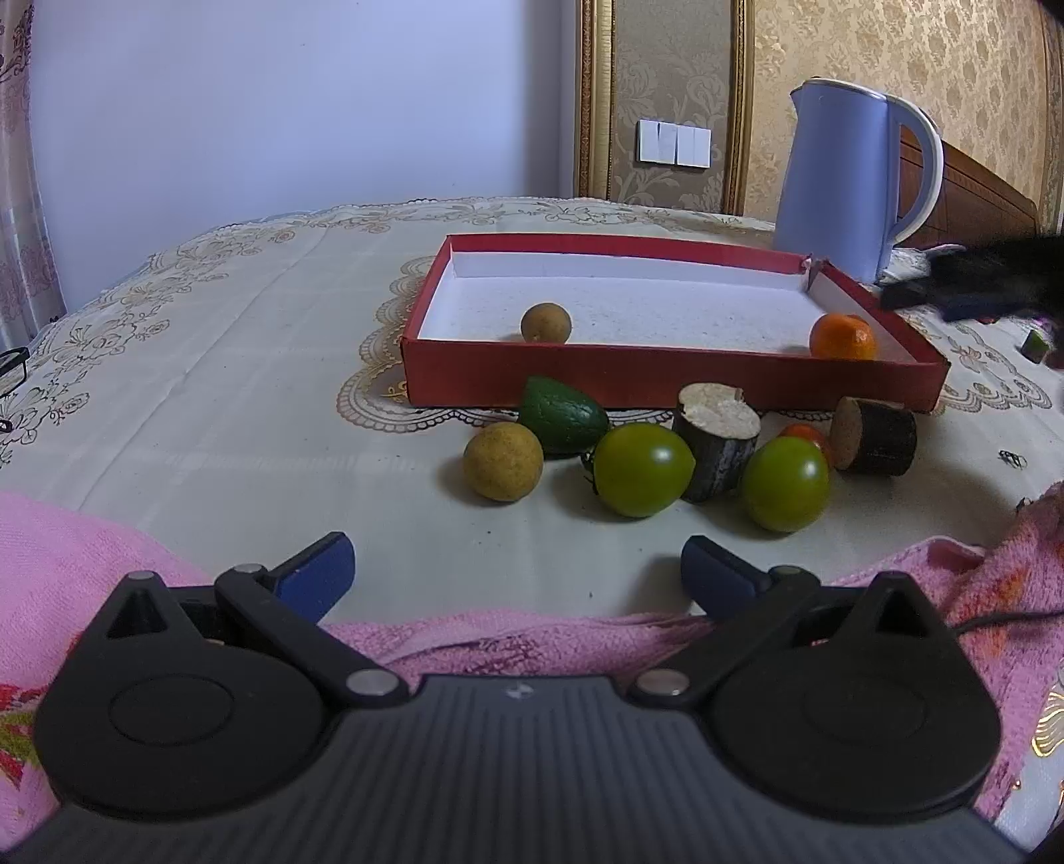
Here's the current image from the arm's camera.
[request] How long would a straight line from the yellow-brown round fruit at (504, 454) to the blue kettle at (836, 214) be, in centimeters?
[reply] 49.3 cm
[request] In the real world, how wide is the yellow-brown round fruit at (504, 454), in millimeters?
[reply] 28 mm
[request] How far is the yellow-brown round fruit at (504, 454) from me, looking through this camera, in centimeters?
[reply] 16.3 cm
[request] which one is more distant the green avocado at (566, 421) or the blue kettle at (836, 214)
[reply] The blue kettle
